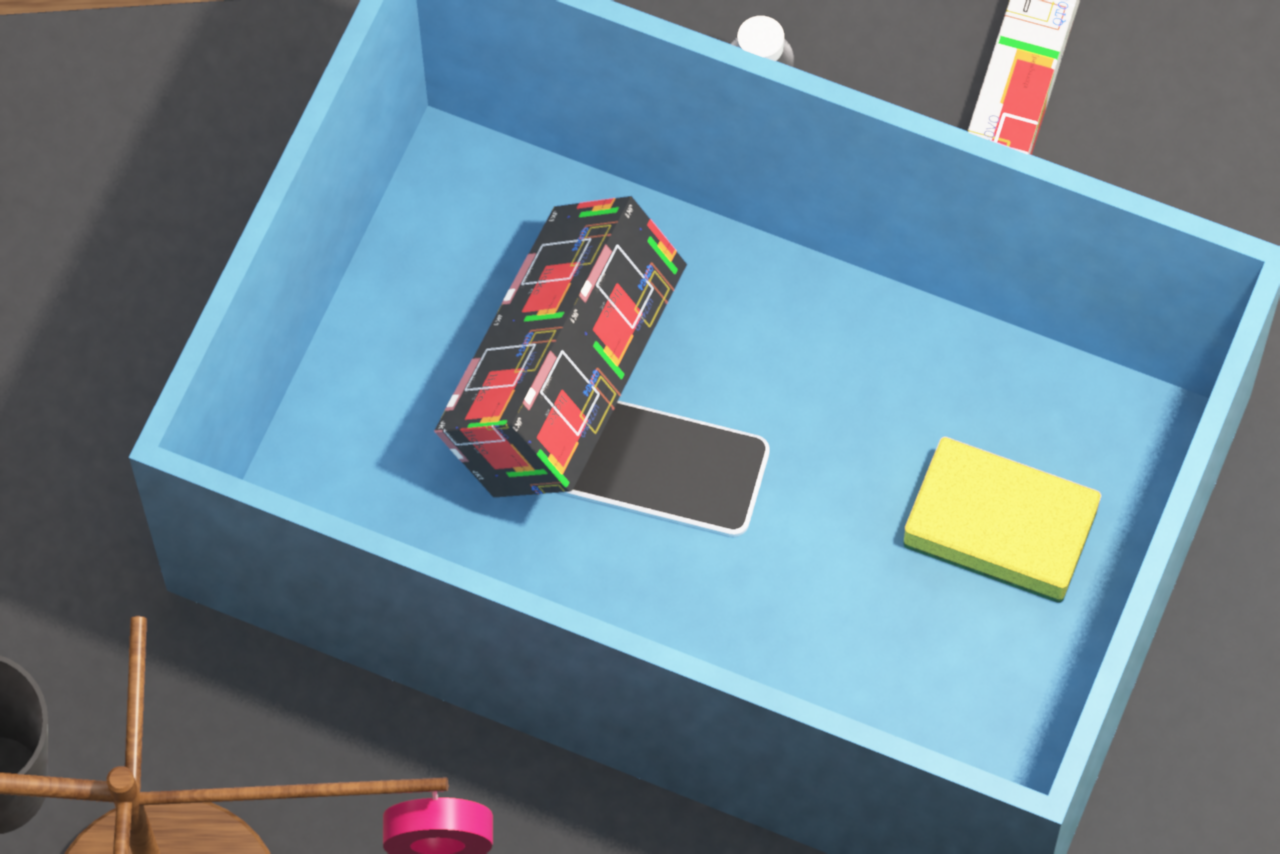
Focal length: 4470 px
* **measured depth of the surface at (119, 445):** 9.6 feet
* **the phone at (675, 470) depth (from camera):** 9.6 feet
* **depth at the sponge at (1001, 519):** 9.4 feet
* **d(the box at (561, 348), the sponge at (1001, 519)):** 1.0 feet
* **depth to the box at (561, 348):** 9.3 feet
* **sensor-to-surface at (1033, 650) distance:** 9.4 feet
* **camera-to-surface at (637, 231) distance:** 9.5 feet
